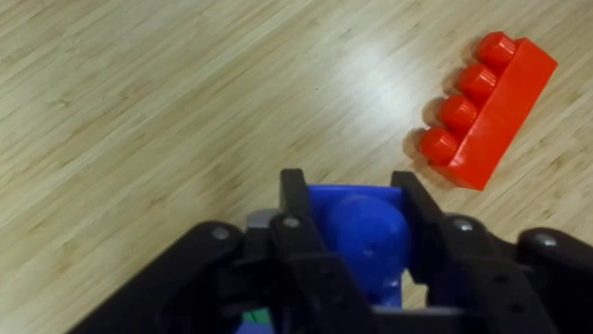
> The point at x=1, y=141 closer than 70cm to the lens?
yes
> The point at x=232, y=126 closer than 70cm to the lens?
yes
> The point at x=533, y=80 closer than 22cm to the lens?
no
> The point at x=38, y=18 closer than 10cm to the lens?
no
